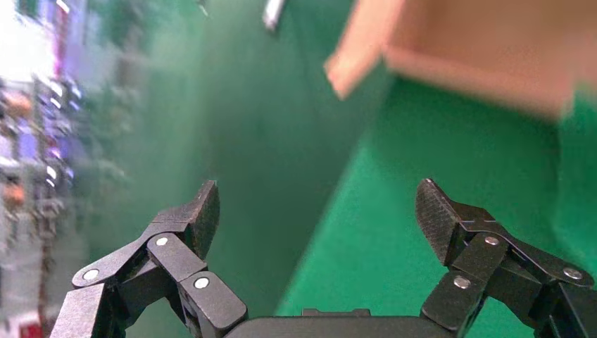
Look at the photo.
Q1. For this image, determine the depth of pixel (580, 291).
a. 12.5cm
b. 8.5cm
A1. b

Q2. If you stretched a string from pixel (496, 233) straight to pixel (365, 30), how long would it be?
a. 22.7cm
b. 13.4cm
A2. a

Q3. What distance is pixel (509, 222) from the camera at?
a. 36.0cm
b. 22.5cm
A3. b

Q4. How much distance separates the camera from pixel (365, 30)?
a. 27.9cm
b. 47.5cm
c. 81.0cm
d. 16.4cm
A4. a

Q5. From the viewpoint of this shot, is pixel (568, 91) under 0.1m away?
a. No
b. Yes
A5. a

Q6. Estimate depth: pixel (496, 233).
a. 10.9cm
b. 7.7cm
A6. a

